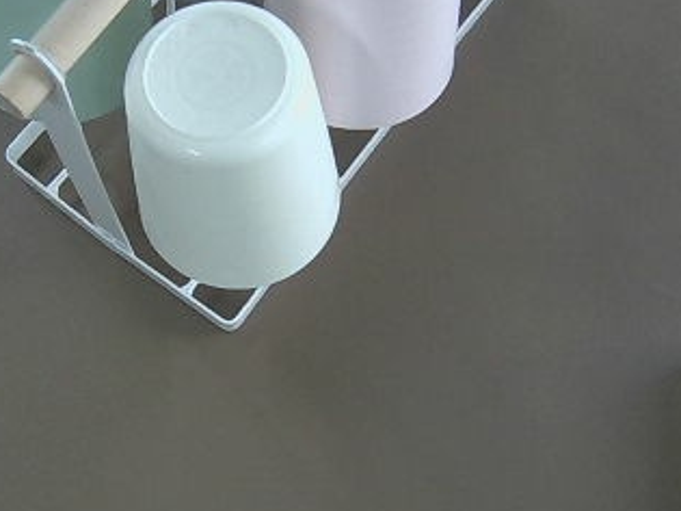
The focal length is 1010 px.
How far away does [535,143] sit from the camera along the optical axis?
482mm

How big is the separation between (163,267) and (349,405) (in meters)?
0.10

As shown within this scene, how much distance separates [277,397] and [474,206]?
126 mm

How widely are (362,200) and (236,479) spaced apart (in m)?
0.14

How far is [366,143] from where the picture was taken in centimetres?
47.4

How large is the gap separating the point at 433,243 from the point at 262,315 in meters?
0.08

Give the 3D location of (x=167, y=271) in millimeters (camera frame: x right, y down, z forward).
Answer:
(-78, 7, 450)

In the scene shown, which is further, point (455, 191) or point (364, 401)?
point (455, 191)

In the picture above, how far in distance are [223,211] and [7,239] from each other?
0.574 ft

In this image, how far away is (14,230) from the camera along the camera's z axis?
1.483 ft

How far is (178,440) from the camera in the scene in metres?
0.43

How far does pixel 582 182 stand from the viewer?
0.48 metres

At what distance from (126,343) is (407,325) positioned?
0.13m

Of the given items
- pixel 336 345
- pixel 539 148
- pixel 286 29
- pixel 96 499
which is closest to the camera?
pixel 286 29

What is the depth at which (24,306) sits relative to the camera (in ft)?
1.45

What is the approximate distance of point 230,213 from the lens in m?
0.32

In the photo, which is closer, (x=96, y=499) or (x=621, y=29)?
(x=96, y=499)

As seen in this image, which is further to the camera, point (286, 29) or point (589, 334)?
point (589, 334)

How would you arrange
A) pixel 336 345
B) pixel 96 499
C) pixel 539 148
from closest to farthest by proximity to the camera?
pixel 96 499
pixel 336 345
pixel 539 148

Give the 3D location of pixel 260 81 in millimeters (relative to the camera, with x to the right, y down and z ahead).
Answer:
(-24, -52, 302)

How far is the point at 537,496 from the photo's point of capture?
1.425 feet

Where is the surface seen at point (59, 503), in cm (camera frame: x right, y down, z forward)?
(-12.0, 10.6, 41.8)

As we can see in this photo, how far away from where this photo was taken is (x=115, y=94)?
0.38 meters
